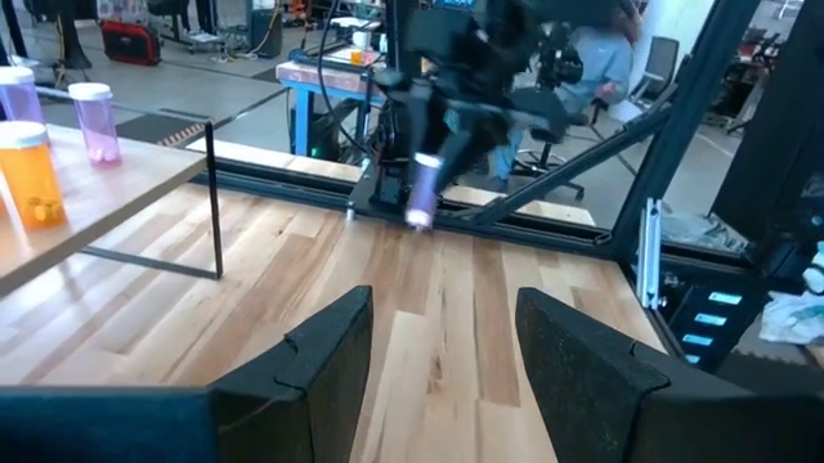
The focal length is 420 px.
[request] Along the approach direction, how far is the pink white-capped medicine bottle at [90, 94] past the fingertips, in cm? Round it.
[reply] 25cm forward.
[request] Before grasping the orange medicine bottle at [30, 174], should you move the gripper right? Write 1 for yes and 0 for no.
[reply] 0
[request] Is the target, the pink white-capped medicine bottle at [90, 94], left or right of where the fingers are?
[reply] Should be left.
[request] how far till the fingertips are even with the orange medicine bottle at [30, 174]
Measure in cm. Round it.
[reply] 15cm ahead.
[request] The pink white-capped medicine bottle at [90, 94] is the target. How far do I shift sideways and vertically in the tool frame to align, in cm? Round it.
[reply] It's 27cm left and 5cm up in the gripper's frame.
